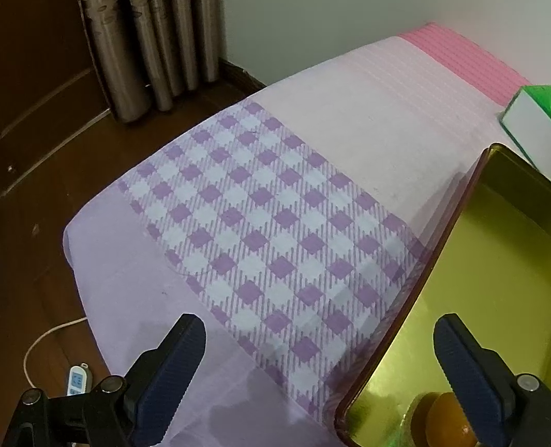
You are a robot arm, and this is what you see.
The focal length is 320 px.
The spot at column 75, row 335 or the spot at column 179, row 198: which one is farther away from the camera?
A: the spot at column 75, row 335 B: the spot at column 179, row 198
A
Report the depth value at the spot at column 144, row 257.
A: 101.4 cm B: 59.4 cm C: 34.7 cm D: 20.3 cm
D
Based on this photo, what's the distance between the spot at column 144, row 257 and the spot at column 495, row 336?
A: 12.1 cm B: 24.8 cm
B
How distant is the spot at column 75, row 335 from the spot at column 59, row 336?
A: 3.2 cm B: 1.1 cm C: 5.6 cm D: 1.9 cm
C
